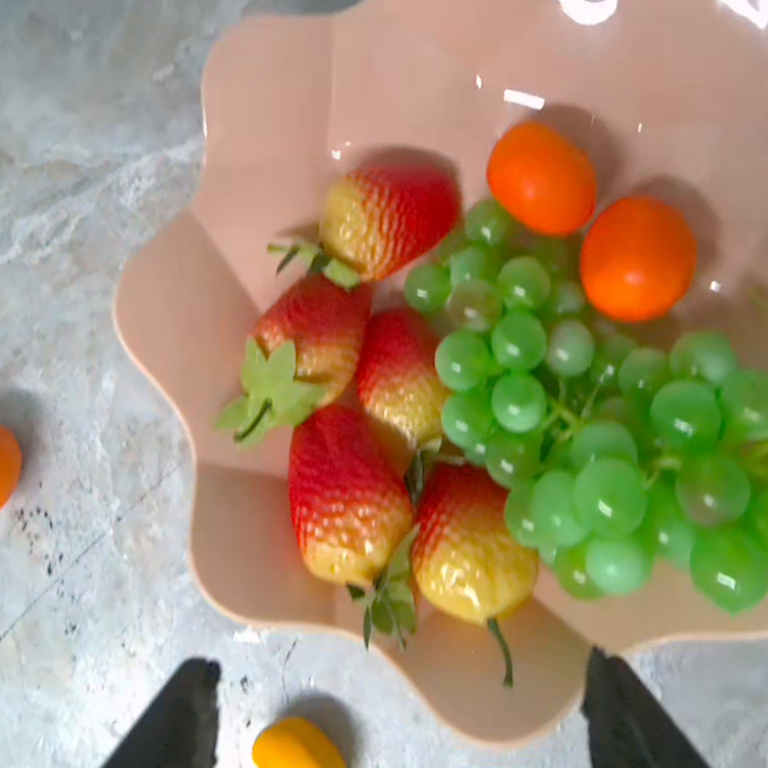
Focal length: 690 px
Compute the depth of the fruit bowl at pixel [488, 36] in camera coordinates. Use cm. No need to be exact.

27 centimeters

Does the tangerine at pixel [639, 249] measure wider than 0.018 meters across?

Yes

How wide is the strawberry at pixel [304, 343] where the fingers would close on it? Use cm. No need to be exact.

4 centimeters

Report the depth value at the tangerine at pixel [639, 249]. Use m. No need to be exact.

0.24 meters

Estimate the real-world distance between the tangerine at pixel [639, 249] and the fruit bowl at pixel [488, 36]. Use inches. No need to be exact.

4 inches

